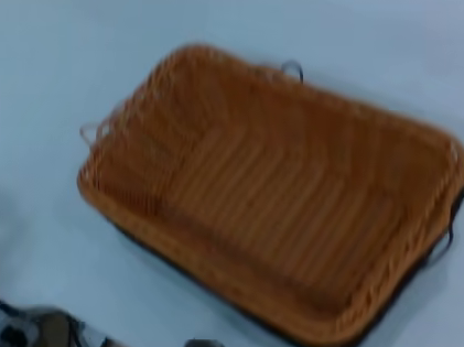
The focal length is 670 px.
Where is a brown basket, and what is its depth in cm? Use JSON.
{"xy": [274, 188], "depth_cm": 65.1}
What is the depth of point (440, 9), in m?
0.706
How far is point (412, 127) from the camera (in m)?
0.525
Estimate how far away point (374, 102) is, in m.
0.689
